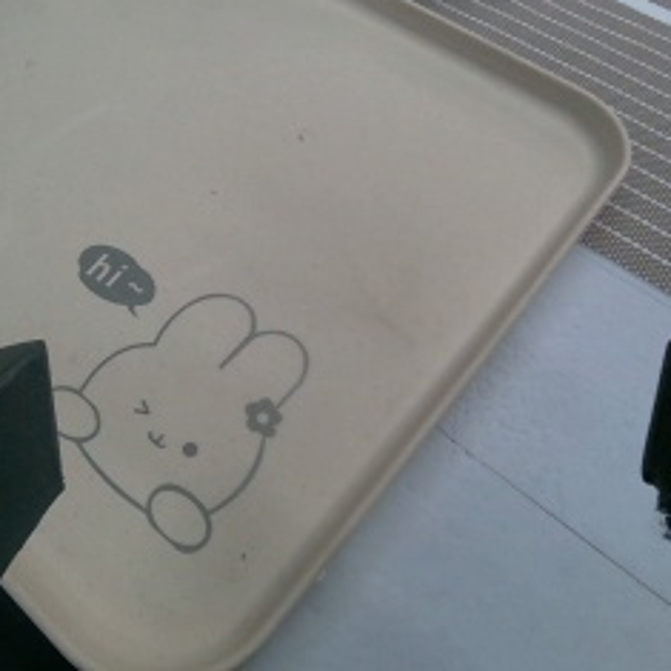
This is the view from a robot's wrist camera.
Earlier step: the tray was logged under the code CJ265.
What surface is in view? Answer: There is a pale, smooth surface with a thin dark line across it, next to a grey-brown striped woven area.
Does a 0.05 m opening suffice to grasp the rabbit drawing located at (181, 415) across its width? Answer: no
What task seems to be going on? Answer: The gripper seems to be positioned over an empty tray, but the exact task isn't clear.
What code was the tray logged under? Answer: The tray was logged under the code CJ265.
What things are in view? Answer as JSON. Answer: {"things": ["beige tray with a printed cartoon", "striped woven mat or fabric", "pale surface", "dark gripper jaws"]}
